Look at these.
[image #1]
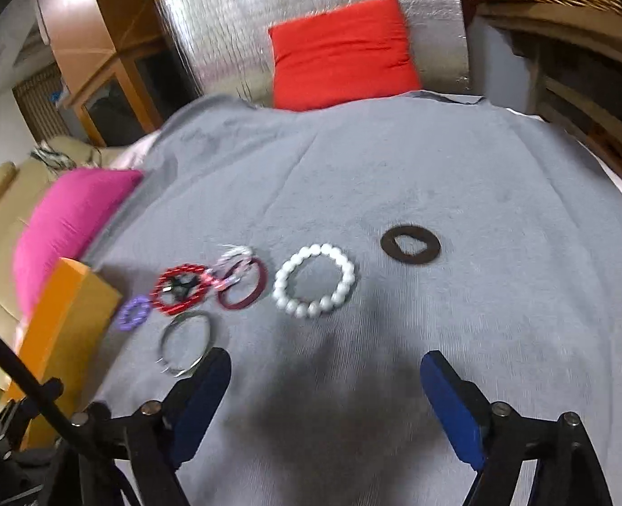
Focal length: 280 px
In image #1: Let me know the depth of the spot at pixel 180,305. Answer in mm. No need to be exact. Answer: 247 millimeters
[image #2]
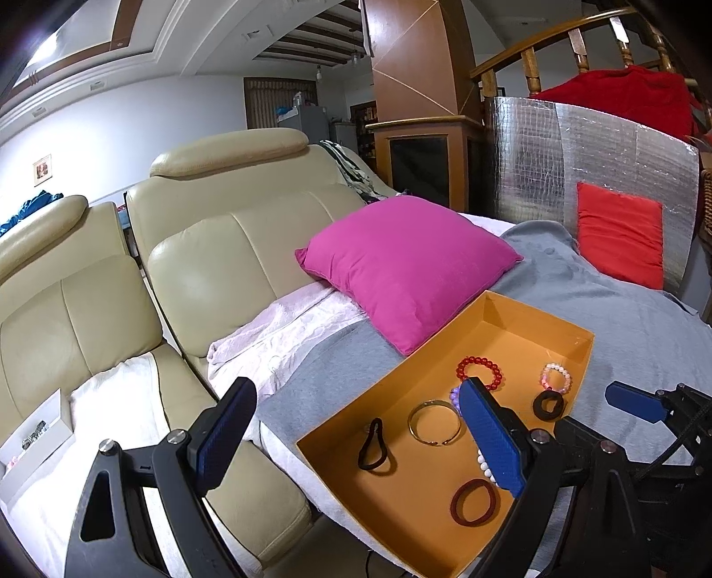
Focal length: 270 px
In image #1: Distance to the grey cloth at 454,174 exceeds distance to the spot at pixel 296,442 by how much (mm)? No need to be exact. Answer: 132 millimeters
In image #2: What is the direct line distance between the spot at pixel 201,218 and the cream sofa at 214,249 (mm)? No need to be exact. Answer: 128 millimeters
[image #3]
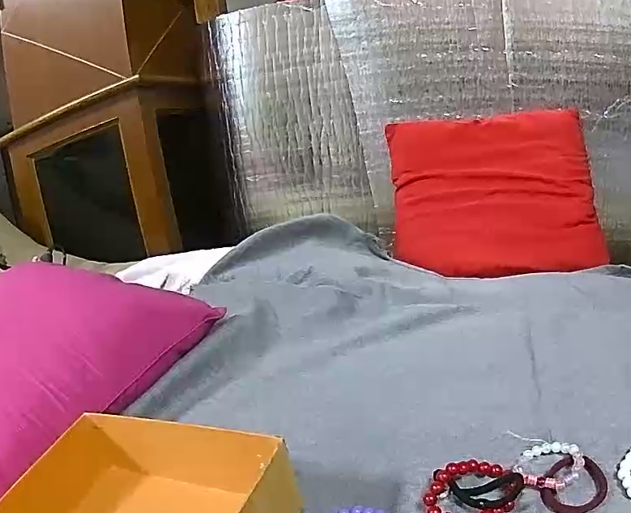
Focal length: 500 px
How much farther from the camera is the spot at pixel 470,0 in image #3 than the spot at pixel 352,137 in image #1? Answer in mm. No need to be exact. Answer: 535 millimeters
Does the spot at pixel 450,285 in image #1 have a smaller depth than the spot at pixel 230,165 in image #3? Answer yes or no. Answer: yes
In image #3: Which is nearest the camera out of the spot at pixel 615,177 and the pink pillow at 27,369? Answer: the pink pillow at 27,369
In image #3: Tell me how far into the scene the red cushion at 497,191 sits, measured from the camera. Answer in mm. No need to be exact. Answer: 891 millimeters
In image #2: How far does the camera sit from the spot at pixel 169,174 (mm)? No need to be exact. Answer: 534 millimeters
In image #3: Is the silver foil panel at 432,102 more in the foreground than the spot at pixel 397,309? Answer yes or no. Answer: no
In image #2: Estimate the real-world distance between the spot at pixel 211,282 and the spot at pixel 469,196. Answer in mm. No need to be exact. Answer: 988 millimeters
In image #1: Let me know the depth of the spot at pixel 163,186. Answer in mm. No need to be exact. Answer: 513 millimeters
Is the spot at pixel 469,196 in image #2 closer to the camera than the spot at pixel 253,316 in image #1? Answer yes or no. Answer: no
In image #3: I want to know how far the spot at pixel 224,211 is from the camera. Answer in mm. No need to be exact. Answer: 1212 millimeters
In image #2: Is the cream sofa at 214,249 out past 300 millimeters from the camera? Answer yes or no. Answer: yes
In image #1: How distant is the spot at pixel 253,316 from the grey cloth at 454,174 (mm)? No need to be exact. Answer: 256 millimeters
